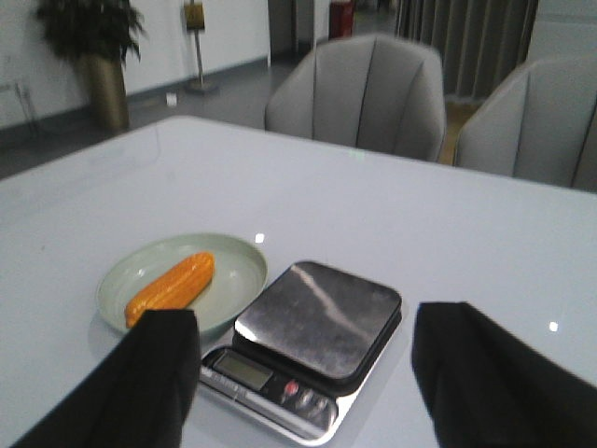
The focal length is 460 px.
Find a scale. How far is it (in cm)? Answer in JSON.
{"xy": [295, 361], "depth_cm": 41.2}
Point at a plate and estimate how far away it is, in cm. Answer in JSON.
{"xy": [239, 279], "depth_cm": 56.8}
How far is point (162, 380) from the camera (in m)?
0.09
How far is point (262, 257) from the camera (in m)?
0.57
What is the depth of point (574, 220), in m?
0.69
